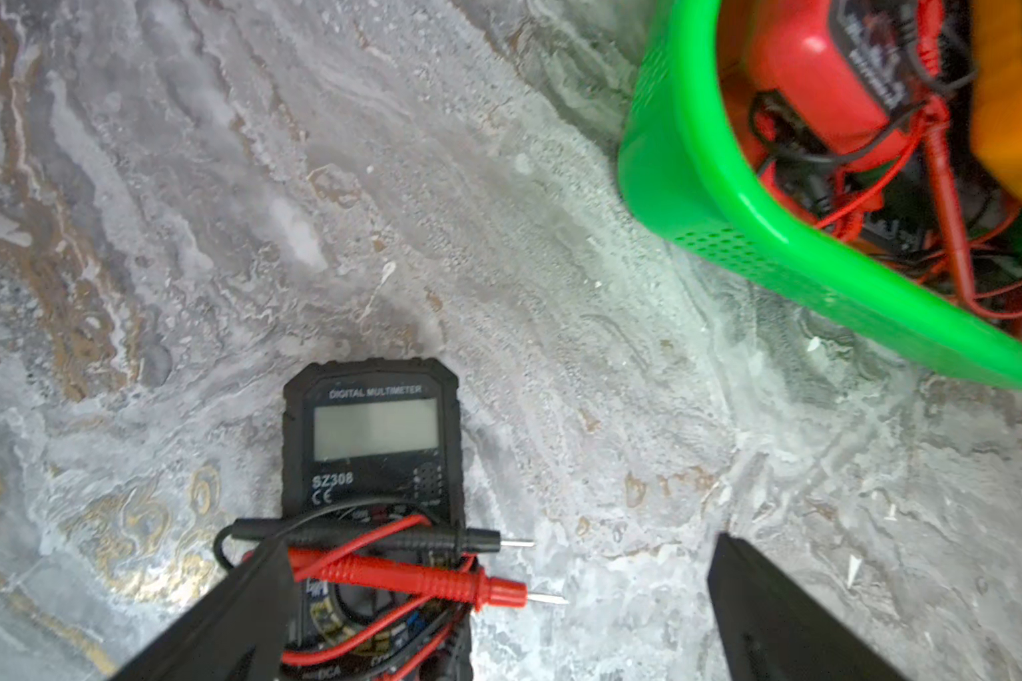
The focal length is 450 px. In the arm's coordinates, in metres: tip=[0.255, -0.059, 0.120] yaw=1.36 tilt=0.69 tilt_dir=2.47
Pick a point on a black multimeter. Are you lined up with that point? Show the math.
Black multimeter: pixel (373, 445)
Going straight down, the gripper lands at: (429, 477)
Gap right in the image ≈ -0.021 m
Gap up in the image ≈ 0.013 m
Image right, in the arm's axes = (cos(yaw), sin(yaw)) = (cos(1.36), sin(1.36)) = (0.209, 0.978)
Image up, in the arm's axes = (-sin(yaw), cos(yaw)) = (-0.978, 0.209)
Move = gap right × image right + gap up × image up = -0.021 × (0.209, 0.978) + 0.013 × (-0.978, 0.209) = (-0.017, -0.018) m
New position = tip + move = (0.255, -0.059) + (-0.017, -0.018) = (0.238, -0.077) m
Length of the move = √((-0.017)² + (-0.018)²) = 0.025 m
Lined up (within 0.02 m)? 0.025 ≥ 0.02, so no
